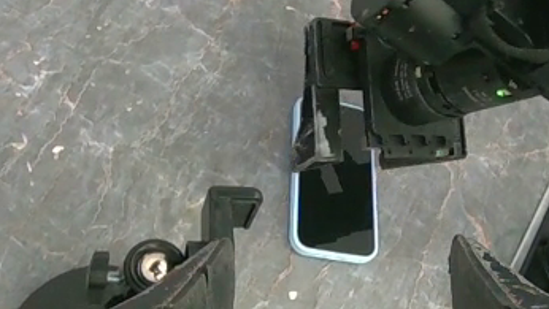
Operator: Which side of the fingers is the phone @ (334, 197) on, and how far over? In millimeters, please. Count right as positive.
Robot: -10
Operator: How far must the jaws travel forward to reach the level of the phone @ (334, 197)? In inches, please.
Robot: 9.4
